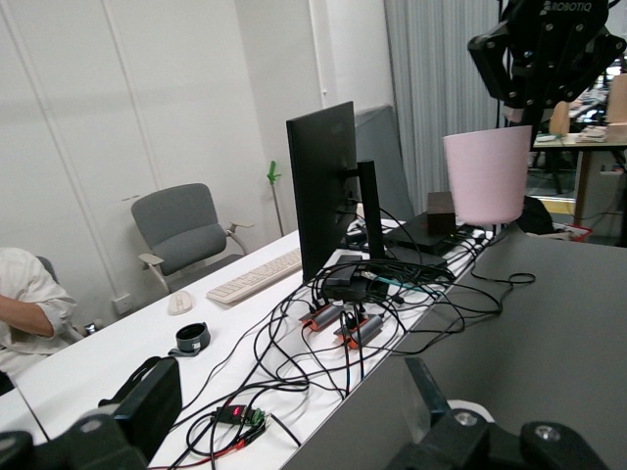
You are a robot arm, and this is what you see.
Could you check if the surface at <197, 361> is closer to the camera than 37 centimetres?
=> No.
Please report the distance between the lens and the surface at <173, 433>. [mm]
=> 643 millimetres.
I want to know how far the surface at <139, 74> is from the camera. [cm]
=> 201.5 centimetres.
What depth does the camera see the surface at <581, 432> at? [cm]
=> 53.0 centimetres.
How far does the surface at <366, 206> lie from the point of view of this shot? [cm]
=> 94.8 centimetres.
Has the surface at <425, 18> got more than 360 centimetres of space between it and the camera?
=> No.
